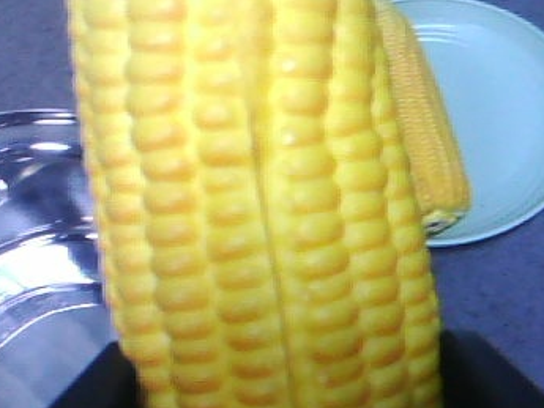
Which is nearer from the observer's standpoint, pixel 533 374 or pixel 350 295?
pixel 350 295

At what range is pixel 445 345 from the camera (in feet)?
0.334

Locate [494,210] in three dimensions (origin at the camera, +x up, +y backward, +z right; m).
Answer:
(-0.004, -0.458, 0.132)

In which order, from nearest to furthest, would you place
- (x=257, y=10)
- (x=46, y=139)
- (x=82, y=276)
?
(x=257, y=10) < (x=46, y=139) < (x=82, y=276)

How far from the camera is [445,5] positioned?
0.538 m

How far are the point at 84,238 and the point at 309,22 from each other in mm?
357

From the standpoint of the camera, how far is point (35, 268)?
434 mm

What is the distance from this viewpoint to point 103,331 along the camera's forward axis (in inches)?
17.00

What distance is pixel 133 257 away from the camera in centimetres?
9.3

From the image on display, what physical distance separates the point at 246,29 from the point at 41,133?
0.318 meters

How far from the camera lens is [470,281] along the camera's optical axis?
44.9 centimetres

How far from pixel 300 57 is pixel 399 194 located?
0.85 inches

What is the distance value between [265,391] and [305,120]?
32 millimetres

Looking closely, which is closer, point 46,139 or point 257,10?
point 257,10

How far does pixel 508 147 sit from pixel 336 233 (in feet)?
1.364

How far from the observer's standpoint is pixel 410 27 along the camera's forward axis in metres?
0.497

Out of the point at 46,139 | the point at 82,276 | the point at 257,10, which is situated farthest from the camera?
the point at 82,276

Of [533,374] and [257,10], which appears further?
[533,374]

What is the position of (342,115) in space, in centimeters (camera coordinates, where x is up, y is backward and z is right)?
(1.0, -9.1, 0.8)

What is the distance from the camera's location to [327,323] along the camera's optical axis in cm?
9.0

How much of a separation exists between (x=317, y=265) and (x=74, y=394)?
3.3cm

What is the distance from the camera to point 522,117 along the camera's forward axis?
1.605 feet

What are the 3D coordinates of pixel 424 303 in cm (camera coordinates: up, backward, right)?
(-1.3, -9.9, 2.0)
